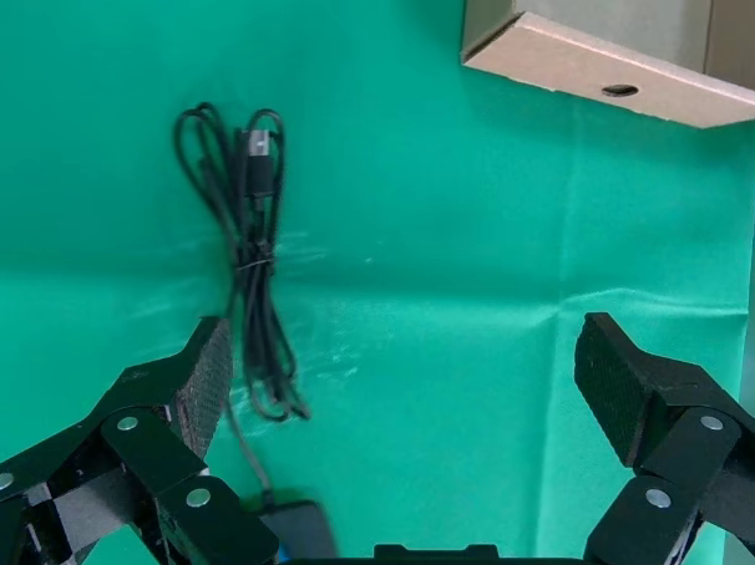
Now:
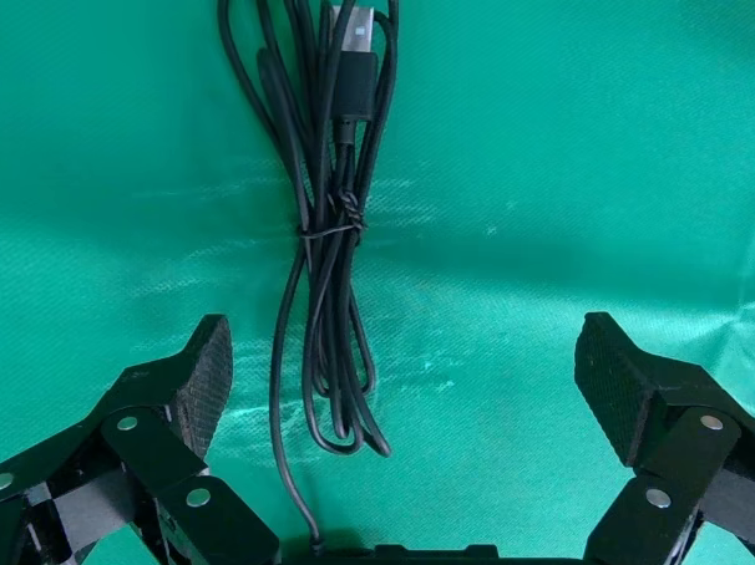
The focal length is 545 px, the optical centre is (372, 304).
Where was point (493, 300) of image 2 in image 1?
[377, 308]
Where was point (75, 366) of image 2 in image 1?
[87, 371]
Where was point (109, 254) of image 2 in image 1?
[109, 293]
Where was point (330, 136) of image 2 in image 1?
[248, 206]
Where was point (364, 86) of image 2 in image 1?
[266, 175]
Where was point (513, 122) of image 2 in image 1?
[372, 188]
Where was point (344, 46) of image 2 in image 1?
[250, 153]
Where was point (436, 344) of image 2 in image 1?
[339, 342]
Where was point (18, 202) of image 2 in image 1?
[50, 263]
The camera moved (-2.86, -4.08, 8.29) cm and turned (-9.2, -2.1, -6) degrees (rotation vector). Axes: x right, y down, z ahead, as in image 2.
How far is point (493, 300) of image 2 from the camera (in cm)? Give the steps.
Same point in image 1: (377, 308)
Lens distortion: small
With the camera's turn undone = (377, 308) rotated by (9.2, 2.1, 6) degrees = (401, 222)
Parallax in x = 401 - 493 = -92 px
Pixels from centre = 401 - 372 = 29 px
Depth = (focal length * move right - pixels from centre * move ahead) / parallax = (545 * (-2.86) - 29 * 8.29) / (-92) = (-1558.7 - 240.41) / (-92) = -1799.11 / (-92) = 19.6 cm
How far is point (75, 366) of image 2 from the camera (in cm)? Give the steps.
Same point in image 1: (87, 371)
Lens distortion: small
With the camera's turn undone = (87, 371) rotated by (9.2, 2.1, 6) degrees = (112, 254)
Parallax in y = 254 - 366 = -112 px
Pixels from centre = 254 - 304 = -50 px
Depth = (focal length * move down - pixels from centre * move ahead) / parallax = (545 * (-4.08) - (-50) * 8.29) / (-112) = (-2223.6 - (-414.5)) / (-112) = -1809.1 / (-112) = 16.2 cm
